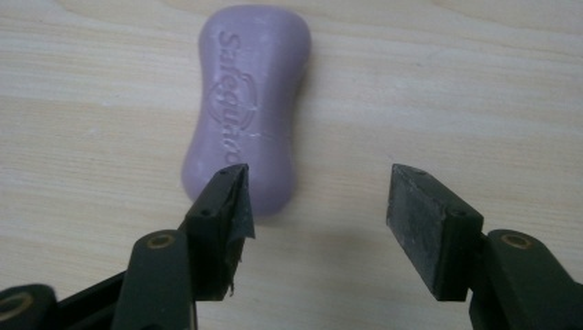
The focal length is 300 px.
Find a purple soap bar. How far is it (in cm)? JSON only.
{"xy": [253, 41], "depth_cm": 12.4}
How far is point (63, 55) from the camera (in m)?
0.18
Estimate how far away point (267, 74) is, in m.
0.12
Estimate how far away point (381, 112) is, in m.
0.14
